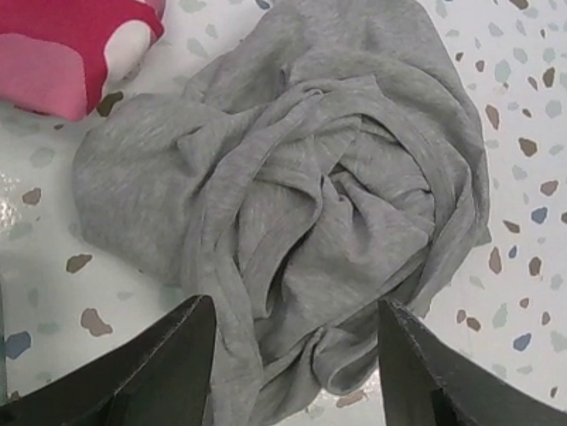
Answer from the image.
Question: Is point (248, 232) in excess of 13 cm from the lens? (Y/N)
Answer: Y

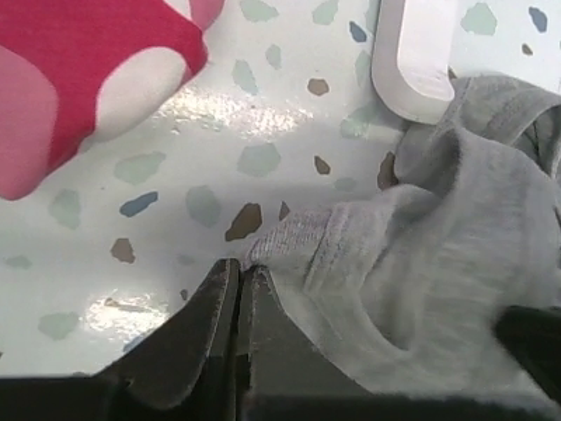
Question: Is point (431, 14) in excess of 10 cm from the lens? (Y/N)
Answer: Y

